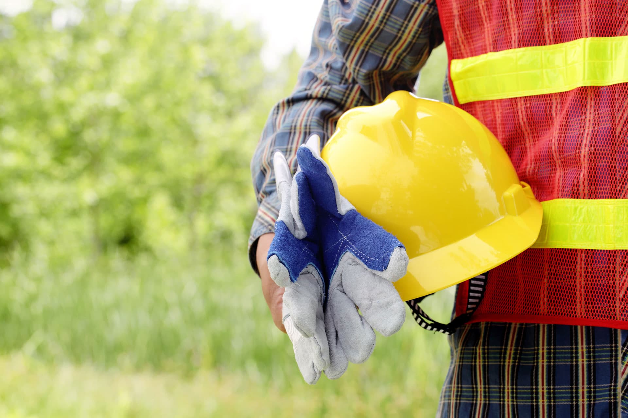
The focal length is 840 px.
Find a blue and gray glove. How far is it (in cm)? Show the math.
Position in the image: (332, 267)
Endpoints: (304, 145), (353, 361)
Size in pixels = √((353 − 304)² + (361 − 145)²) = 221 px
True size ≈ 22.7 cm
Distance from the camera = focal length × true size / size in pixels = 840 × 22.7 / 221 = 86.3 cm
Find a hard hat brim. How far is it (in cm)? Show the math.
Position in the image: (471, 254)
Endpoints: (398, 291), (541, 218)
Size in pixels = √((541 − 398)² + (291 − 218)²) = 161 px
True size ≈ 17.9 cm
Distance from the camera = focal length × true size / size in pixels = 840 × 17.9 / 161 = 93.4 cm
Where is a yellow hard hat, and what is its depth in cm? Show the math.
Position in the image: (432, 187)
Endpoints: (346, 112), (512, 257)
Size in pixels = √((512 − 346)² + (257 − 112)²) = 220 px
True size ≈ 25.1 cm
Distance from the camera = focal length × true size / size in pixels = 840 × 25.1 / 220 = 95.8 cm
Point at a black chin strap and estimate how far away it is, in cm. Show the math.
Position in the image: (458, 320)
Endpoints: (419, 325), (485, 287)
Size in pixels = √((485 − 419)² + (325 − 287)²) = 76 px
True size ≈ 9.2 cm
Distance from the camera = focal length × true size / size in pixels = 840 × 9.2 / 76 = 101.7 cm
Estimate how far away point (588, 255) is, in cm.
94.6
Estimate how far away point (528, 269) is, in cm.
99.2
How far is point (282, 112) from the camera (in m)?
1.21
